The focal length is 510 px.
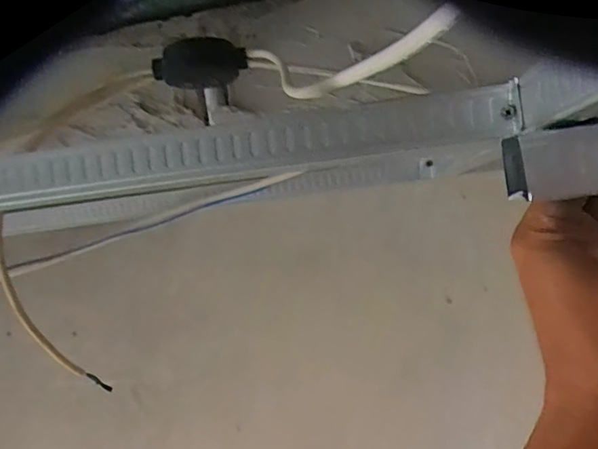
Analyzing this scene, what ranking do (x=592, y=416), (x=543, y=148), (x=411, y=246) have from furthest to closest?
(x=411, y=246) → (x=543, y=148) → (x=592, y=416)

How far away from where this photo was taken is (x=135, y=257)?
2.236 feet

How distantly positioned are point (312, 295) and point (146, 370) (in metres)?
0.237

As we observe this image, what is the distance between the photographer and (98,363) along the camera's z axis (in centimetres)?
67.8

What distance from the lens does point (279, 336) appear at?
68.4 centimetres

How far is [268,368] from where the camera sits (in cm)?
68.5

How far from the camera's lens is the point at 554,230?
23.3 centimetres

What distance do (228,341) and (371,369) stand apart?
19.2 cm

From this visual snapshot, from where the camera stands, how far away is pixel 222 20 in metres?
0.653

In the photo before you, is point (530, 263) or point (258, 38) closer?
point (530, 263)

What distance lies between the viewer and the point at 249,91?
64.2cm

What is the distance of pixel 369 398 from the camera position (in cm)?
67.6

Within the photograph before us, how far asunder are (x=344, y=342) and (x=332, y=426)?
0.384 feet

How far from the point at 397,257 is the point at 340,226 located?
0.081 m

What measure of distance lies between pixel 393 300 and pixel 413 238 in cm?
8.5

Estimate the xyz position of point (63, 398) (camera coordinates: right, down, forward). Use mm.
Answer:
(-323, 238, 699)

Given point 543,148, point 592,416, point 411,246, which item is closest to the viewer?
point 592,416

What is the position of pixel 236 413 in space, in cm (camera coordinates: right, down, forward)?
(-8.4, 25.4, 68.7)

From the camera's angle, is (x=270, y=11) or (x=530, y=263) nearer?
(x=530, y=263)

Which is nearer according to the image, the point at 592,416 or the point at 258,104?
the point at 592,416

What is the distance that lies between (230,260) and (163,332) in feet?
0.420

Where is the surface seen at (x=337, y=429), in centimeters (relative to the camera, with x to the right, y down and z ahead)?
(5.3, 27.6, 68.7)

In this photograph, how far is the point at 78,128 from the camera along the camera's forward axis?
2.172ft
